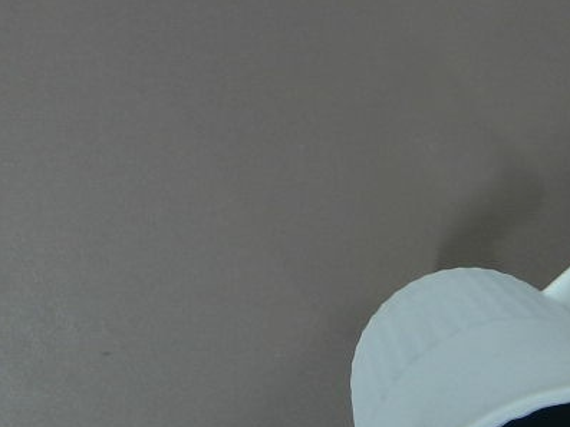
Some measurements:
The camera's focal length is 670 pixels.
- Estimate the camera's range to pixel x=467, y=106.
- Approx. 0.233 metres
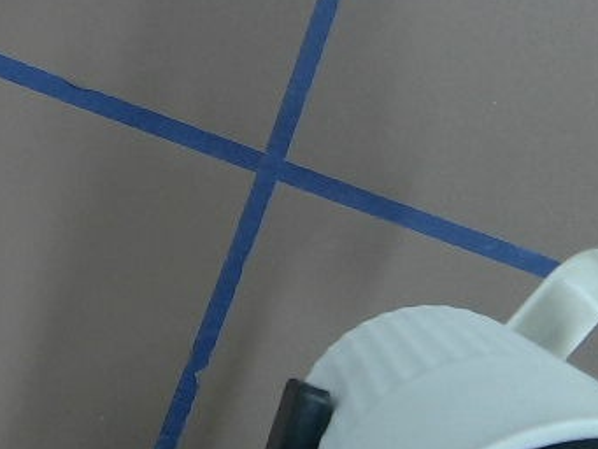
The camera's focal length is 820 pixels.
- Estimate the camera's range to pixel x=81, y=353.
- Approx. 0.378 metres
